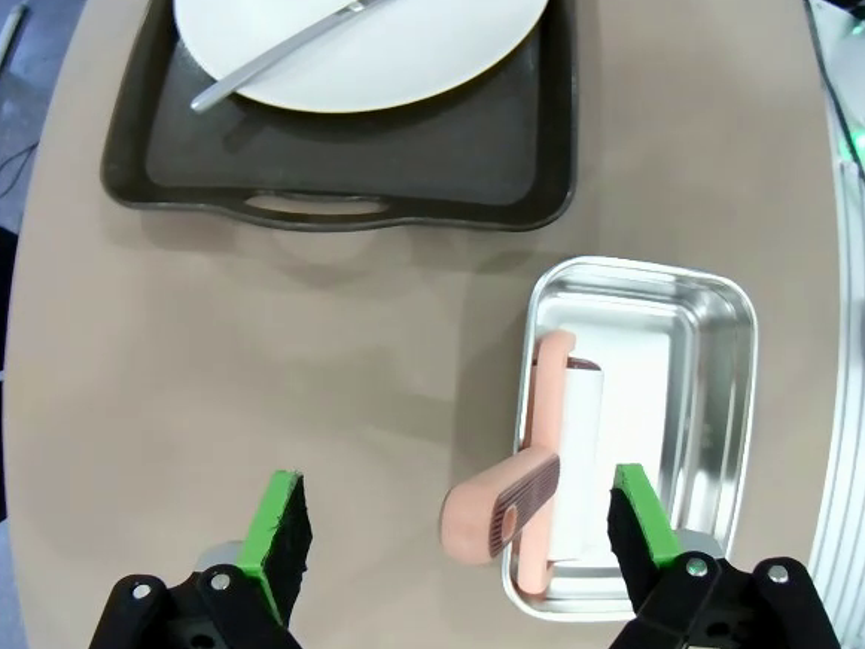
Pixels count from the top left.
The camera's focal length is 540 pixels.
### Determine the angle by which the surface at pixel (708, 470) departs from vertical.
About 7°

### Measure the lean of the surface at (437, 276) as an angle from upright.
About 90°

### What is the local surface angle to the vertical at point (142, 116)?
About 33°

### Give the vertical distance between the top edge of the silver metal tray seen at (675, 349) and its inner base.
About 5.6 cm

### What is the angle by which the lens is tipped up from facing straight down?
About 3°

